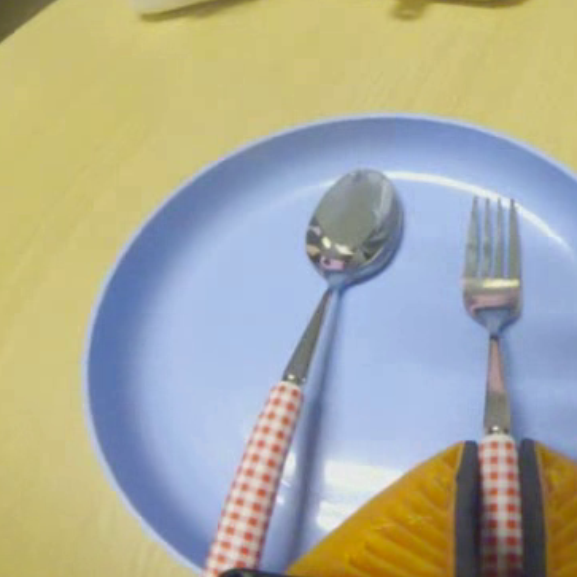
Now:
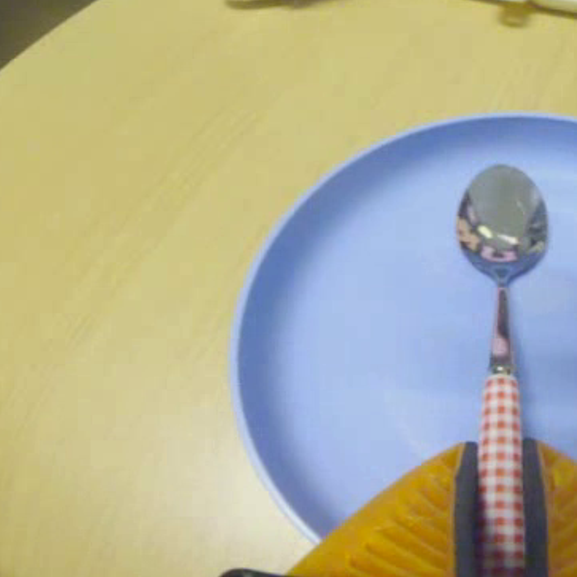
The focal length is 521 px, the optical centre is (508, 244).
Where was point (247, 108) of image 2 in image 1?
[144, 122]
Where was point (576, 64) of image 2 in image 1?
[465, 54]
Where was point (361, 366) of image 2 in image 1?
[215, 373]
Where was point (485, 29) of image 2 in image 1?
[378, 24]
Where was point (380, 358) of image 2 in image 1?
[231, 365]
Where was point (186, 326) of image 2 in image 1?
[84, 336]
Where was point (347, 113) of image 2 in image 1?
[231, 121]
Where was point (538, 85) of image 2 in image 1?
[420, 78]
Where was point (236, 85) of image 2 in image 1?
[138, 98]
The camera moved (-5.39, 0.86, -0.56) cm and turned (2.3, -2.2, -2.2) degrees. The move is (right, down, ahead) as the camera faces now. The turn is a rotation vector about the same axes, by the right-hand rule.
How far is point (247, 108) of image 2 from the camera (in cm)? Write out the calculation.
Match in image 1: (144, 122)
Lens distortion: too large to triangulate
Depth ≈ 26.7 cm
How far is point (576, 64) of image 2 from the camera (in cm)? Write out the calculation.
Match in image 1: (465, 54)
Lens distortion: too large to triangulate
Depth ≈ 31.5 cm
